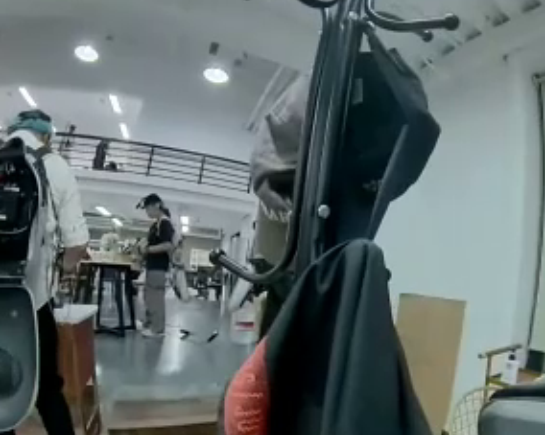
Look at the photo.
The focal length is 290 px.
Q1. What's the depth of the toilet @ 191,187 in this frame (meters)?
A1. The camera can't see the toilet from here.

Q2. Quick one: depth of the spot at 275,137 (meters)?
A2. It's about 0.39 metres away.

